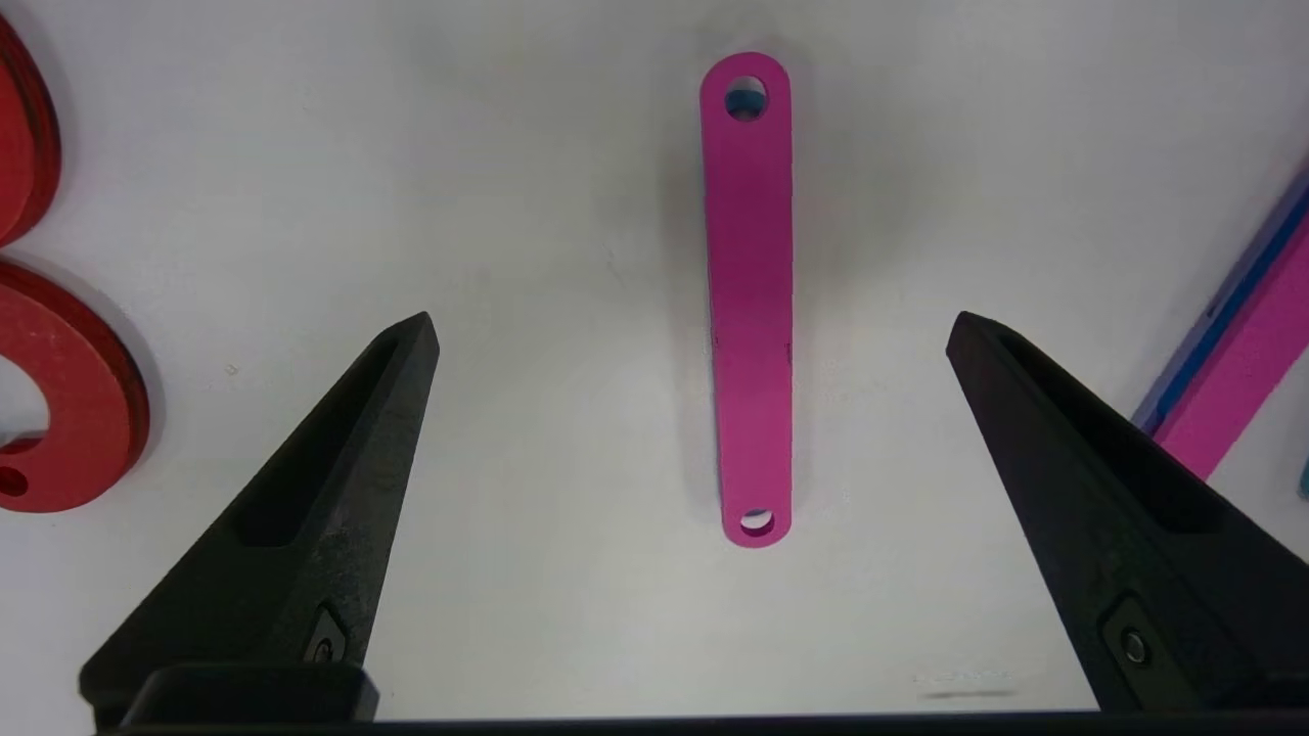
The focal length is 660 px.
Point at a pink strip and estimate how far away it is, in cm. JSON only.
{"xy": [748, 144], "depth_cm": 14.7}
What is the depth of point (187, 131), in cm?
15.0
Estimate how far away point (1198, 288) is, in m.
0.172
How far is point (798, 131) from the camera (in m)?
0.154
